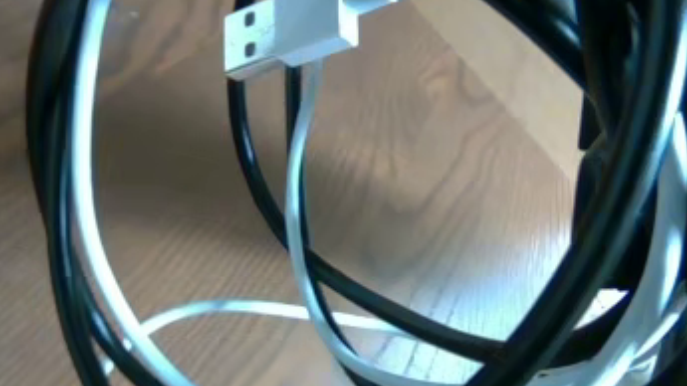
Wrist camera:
**Question:** How much distance separates the camera from point (560,154)?
**Answer:** 886 millimeters

**Question:** How much distance separates the camera from point (558,315)?
**Answer:** 76 millimeters

**Question:** How much distance separates the camera from point (429,207)?
**Answer:** 575 millimeters

**Question:** How much distance separates the camera from point (441,48)?
**Answer:** 833 millimeters

**Question:** How much distance separates the camera from point (439,377)?
**Answer:** 449 millimeters

**Question:** How much distance separates the camera from point (281,367)?
**Answer:** 351 millimeters

**Question:** What's the camera's distance to point (148,130)?
**Answer:** 385 millimeters

